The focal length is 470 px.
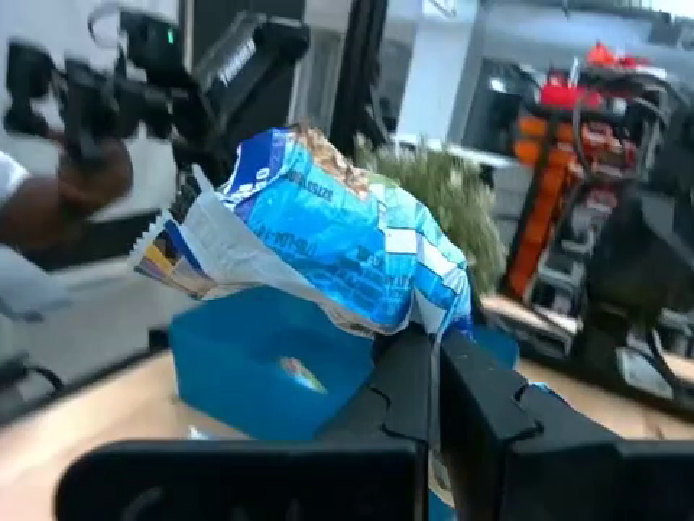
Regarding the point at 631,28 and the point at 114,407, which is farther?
the point at 631,28

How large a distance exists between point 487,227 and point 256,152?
37.1 centimetres

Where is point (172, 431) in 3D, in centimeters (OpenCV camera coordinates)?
(-12.6, 12.5, 34.8)

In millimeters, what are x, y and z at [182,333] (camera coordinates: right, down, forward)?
(-118, 53, 348)

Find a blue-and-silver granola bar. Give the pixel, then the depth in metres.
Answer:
(324,230), 0.097 metres

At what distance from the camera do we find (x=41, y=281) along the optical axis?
800 millimetres

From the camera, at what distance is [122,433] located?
0.338m

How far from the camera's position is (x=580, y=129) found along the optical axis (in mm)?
2030

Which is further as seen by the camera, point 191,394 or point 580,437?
point 191,394

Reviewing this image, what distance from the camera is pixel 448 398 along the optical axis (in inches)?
3.29

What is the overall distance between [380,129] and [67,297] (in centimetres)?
57.1

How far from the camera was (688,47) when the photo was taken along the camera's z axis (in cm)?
359.4

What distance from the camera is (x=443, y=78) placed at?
444.5 cm

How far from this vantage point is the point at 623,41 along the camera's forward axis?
12.487 ft

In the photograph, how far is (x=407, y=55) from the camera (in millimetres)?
4563

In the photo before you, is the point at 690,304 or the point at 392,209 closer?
the point at 392,209

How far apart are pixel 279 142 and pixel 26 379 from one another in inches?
13.48

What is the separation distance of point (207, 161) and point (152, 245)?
2.028 ft
